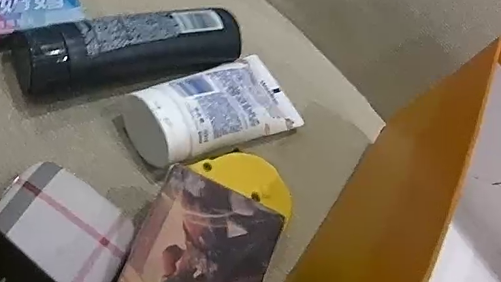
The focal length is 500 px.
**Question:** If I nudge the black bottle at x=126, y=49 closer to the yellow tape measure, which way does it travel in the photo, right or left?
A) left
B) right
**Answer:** B

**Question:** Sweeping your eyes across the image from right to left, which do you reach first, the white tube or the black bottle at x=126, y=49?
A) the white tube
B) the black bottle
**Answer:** A

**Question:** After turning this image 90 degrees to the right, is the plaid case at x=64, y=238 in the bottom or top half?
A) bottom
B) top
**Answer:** B

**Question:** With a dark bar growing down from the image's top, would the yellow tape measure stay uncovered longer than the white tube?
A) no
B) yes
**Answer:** B

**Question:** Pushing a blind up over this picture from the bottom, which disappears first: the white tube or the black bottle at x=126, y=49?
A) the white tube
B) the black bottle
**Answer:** A

